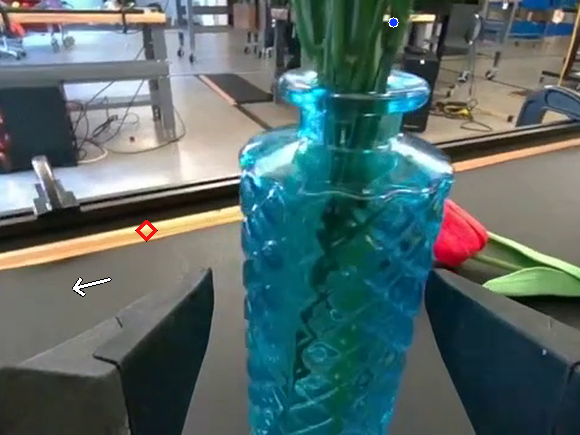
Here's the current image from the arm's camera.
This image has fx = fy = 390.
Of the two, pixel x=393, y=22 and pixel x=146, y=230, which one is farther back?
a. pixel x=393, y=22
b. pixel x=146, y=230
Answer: b
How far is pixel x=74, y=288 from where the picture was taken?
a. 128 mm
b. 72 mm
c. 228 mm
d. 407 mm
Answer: c
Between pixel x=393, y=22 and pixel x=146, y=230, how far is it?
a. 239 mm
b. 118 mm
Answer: a
